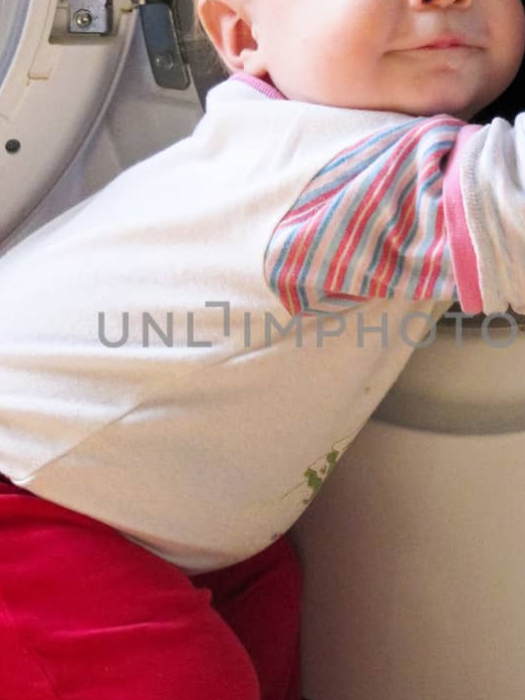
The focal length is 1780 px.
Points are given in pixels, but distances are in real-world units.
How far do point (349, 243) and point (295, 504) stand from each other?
7.4 inches

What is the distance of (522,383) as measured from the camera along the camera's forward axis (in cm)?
94

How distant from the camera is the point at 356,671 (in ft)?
3.48

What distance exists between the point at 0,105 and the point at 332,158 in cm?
24

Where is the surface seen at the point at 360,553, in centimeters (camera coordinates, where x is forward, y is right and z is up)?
(104, 6, -12)

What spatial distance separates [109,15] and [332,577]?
0.36 metres

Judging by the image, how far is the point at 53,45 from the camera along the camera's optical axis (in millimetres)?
1034

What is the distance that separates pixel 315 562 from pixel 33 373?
226 mm

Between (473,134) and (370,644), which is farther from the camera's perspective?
(370,644)

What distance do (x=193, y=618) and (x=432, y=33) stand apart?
334 millimetres

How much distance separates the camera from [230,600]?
106 cm

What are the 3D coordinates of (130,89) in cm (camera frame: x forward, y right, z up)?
(110, -8, 16)

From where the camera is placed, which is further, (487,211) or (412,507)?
(412,507)

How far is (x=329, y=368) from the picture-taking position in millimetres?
941

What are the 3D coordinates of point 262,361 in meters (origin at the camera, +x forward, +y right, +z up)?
(0.93, 0.00, -0.01)

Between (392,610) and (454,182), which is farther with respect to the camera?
(392,610)

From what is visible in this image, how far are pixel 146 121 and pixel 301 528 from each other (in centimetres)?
27

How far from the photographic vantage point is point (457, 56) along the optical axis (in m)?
0.91

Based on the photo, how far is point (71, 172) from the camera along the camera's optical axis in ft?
3.75

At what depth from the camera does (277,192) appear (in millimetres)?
889

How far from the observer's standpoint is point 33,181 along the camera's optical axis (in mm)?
1048
